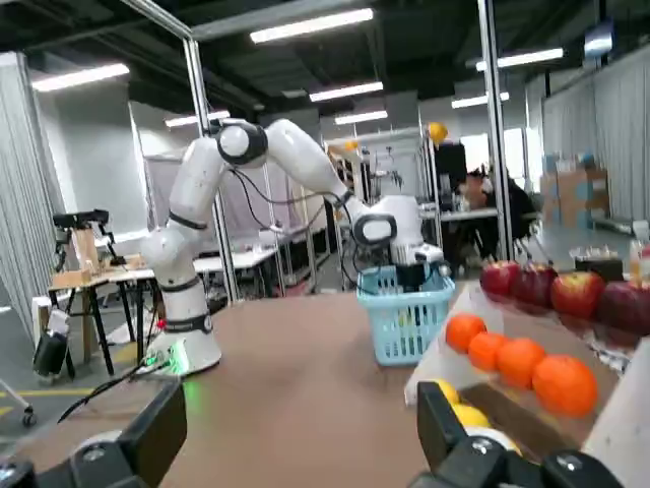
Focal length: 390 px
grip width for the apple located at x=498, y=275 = 6 centimetres.
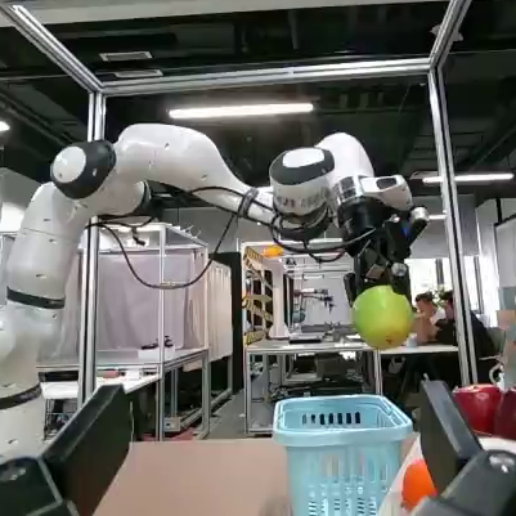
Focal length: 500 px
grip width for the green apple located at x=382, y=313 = 8 centimetres.
